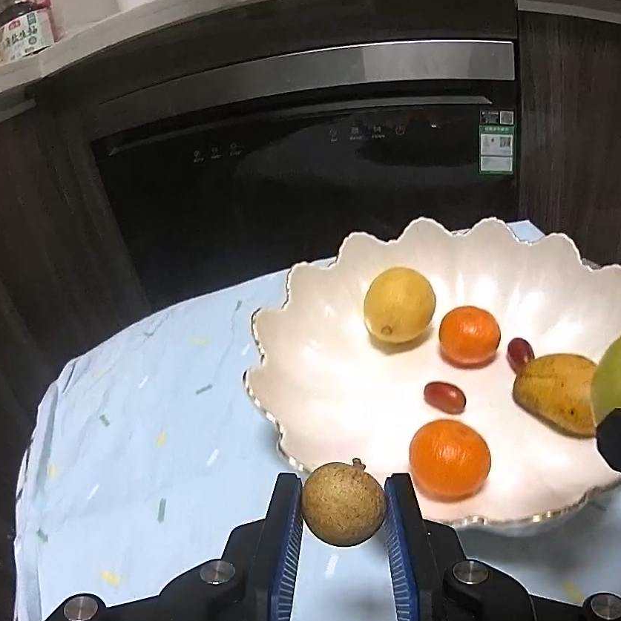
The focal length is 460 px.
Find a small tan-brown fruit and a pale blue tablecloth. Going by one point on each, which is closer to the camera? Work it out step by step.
Small tan-brown fruit: at (343, 502), depth ≈ 10.7 cm
Pale blue tablecloth: at (140, 415), depth ≈ 33.7 cm
Compare the depths: 10.7 < 33.7
Closer to the camera: small tan-brown fruit
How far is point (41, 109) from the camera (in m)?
0.459
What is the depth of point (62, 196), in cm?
54.3
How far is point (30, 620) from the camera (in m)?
0.205
